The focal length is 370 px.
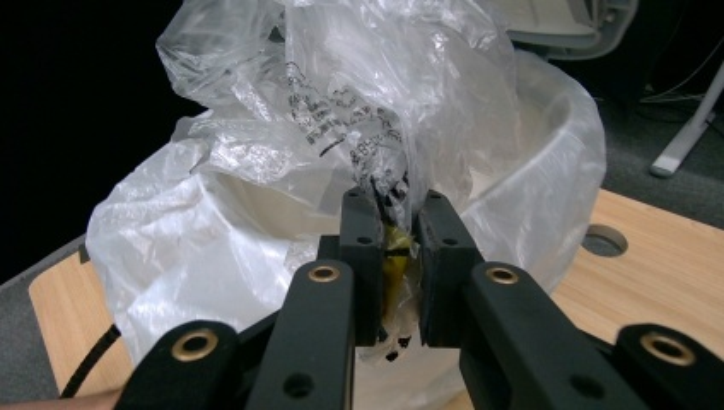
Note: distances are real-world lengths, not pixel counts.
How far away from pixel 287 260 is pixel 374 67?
7.6 centimetres

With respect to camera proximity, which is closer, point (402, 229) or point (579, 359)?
point (579, 359)

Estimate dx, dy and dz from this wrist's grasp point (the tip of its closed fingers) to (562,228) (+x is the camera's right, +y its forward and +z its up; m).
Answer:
(0.084, 0.059, -0.004)

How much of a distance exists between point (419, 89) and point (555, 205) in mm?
98

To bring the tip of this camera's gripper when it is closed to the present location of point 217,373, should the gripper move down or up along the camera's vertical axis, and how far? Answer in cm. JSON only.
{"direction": "down", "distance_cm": 1.7}

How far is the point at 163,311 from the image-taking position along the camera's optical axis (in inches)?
4.86

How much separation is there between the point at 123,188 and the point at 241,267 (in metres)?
0.102

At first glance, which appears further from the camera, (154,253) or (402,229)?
(154,253)

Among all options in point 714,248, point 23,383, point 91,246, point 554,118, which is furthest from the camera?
point 23,383

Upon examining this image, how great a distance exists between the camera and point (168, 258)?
0.166 metres

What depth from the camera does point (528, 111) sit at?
22.7 cm

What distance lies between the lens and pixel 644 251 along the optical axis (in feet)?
1.299

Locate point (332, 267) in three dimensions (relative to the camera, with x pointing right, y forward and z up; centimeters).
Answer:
(-0.6, 7.4, -1.3)

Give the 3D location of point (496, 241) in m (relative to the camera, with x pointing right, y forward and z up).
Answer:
(0.053, 0.145, -0.014)

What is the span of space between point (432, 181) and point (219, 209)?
10.9cm

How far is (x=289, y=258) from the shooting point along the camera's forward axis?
139mm

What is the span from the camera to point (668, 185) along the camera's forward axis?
4.161 ft

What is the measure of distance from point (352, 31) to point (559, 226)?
12.4 cm

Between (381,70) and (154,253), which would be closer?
(381,70)

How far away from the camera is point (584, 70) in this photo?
1608 mm

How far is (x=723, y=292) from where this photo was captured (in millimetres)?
351

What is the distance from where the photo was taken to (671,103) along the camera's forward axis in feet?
5.205

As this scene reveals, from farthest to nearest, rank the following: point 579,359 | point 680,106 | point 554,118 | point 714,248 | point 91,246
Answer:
1. point 680,106
2. point 714,248
3. point 554,118
4. point 91,246
5. point 579,359

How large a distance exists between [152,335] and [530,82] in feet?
0.764

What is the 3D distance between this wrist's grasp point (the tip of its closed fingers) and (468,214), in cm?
4.7

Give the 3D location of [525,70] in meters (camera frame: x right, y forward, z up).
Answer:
(0.101, 0.228, 0.083)

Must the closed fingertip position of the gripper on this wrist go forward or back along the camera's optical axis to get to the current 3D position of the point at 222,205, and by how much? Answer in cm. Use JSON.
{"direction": "forward", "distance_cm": 6.6}
